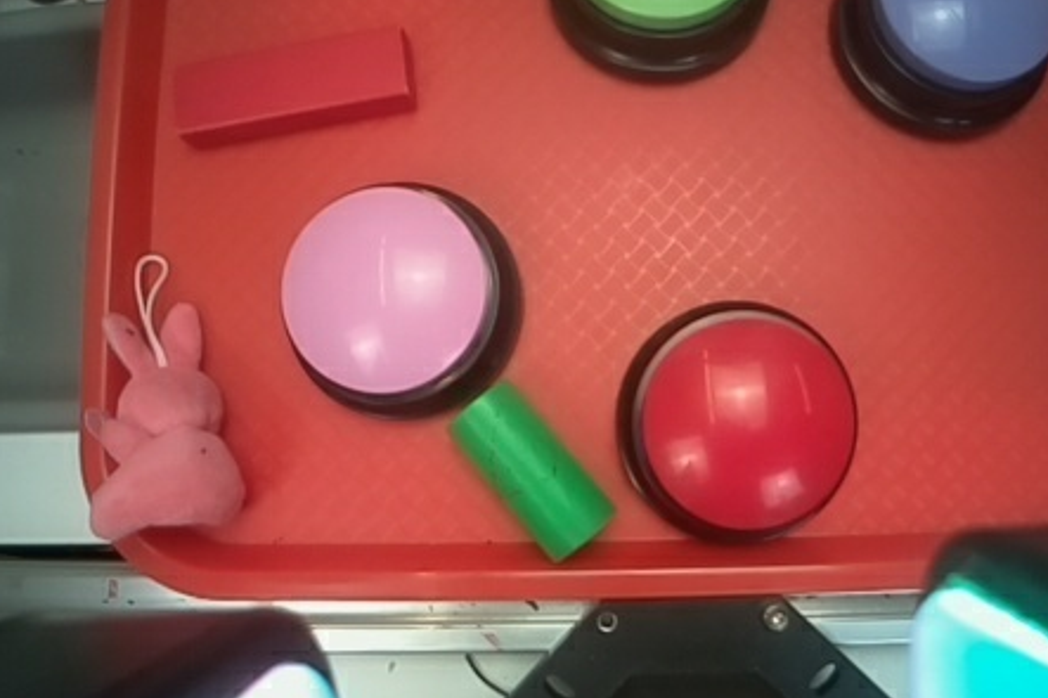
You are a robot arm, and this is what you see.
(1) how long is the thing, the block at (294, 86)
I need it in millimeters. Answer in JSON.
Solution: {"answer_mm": 93}
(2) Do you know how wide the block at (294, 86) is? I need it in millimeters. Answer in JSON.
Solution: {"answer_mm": 31}
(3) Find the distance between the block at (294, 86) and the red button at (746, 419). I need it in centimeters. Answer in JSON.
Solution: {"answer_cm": 20.6}
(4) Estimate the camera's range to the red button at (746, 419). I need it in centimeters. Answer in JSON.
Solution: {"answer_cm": 25.4}
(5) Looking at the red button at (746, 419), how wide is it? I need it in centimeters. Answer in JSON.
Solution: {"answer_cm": 8.1}
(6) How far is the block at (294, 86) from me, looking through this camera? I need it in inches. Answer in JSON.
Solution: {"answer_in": 11.2}
